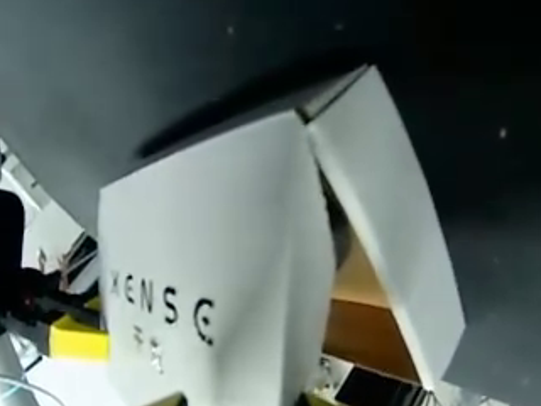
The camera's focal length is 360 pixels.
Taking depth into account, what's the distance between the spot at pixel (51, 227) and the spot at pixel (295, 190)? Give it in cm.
Approximately 324.5 cm
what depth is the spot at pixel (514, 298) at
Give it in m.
Approximately 0.126 m
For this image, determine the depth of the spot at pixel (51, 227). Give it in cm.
Approximately 270.0 cm
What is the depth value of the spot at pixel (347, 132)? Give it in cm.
Approximately 9.3 cm
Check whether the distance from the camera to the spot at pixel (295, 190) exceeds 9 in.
No
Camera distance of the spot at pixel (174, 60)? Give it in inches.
Approximately 6.0 in
